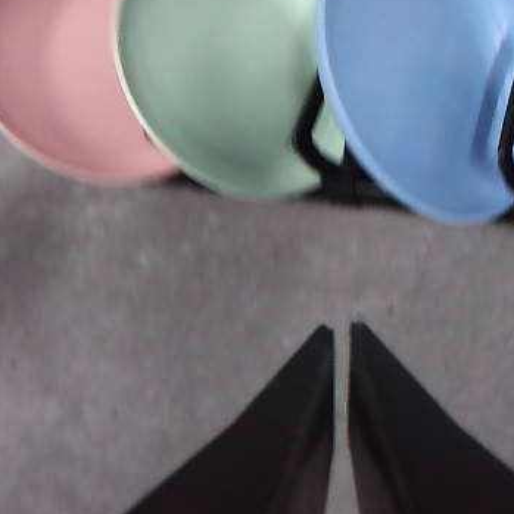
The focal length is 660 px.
Prompt: Where does the blue plate located at (423, 13) sit laterally compared with the fingertips? No need to be exact.
Response: 5 centimetres right.

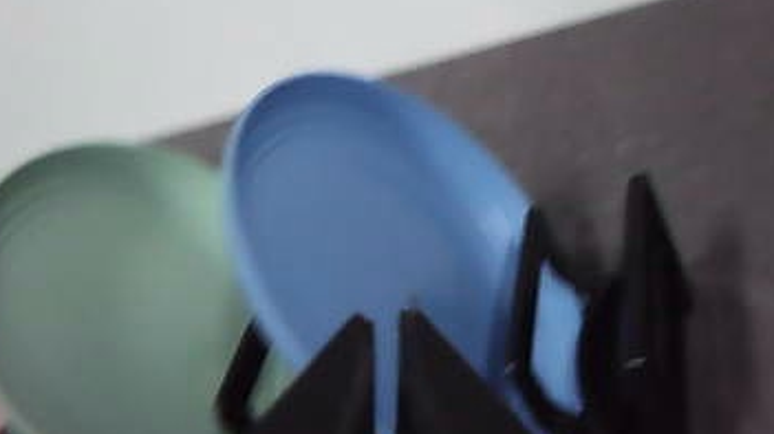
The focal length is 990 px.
Prompt: Where does the green plate located at (102, 311) sit laterally compared with the fingertips? No need to be exact.
Response: 14 centimetres left.

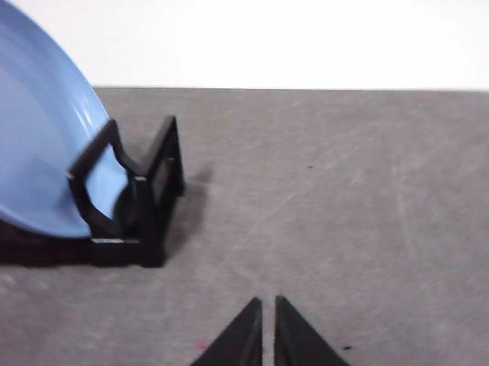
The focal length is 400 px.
Prompt: Where does the blue plate located at (39, 112) sit laterally compared with the fingertips? No need to be exact.
Response: 19 centimetres left.

